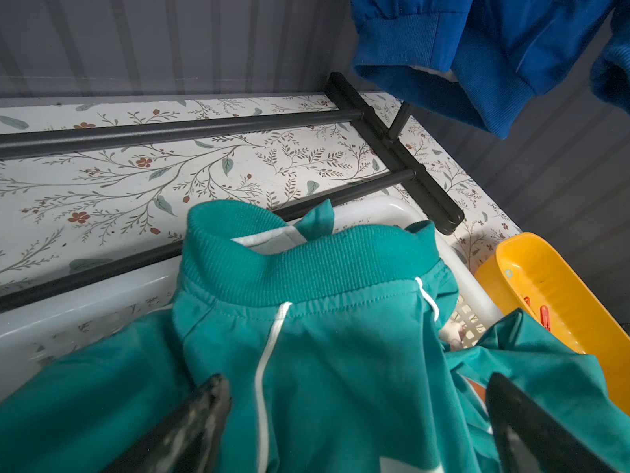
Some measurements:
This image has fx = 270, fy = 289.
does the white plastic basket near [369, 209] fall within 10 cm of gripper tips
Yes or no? no
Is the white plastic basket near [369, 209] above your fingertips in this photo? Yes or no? yes
